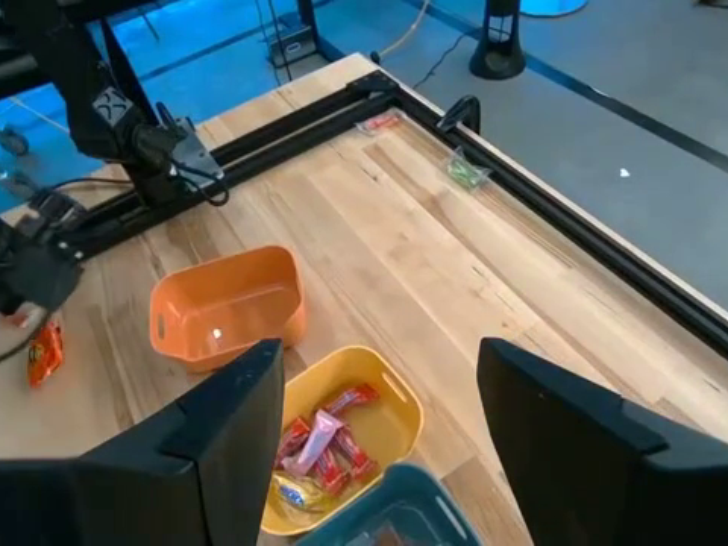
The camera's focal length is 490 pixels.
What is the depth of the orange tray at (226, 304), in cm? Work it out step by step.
Actual size ≈ 16.7 cm
Opposite edges: (150, 334), (301, 287)
Size in the image = √((301 − 150)² + (334 − 287)²) = 158 px
Depth = focal length × actual size ÷ size in the image = 490 × 16.7 ÷ 158 = 51.8 cm
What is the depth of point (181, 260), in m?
0.627
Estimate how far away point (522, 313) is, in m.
0.504
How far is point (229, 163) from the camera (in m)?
0.723
